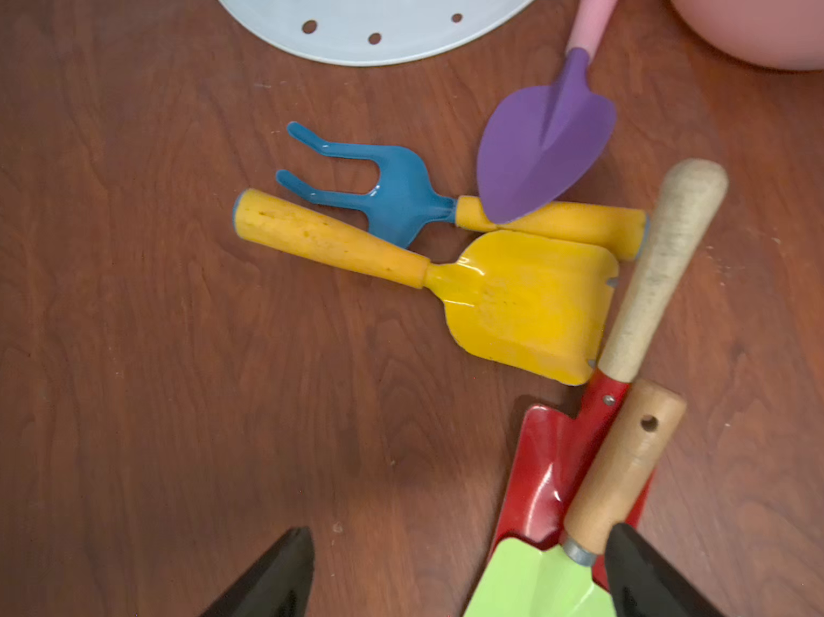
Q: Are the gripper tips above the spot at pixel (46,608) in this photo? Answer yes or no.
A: Yes.
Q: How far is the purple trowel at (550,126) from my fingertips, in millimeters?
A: Distance is 203 mm.
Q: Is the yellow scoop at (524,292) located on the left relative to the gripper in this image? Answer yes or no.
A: No.
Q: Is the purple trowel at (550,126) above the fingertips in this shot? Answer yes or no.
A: Yes.
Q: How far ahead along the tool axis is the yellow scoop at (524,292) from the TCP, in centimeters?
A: Roughly 12.1 cm ahead of the tips.
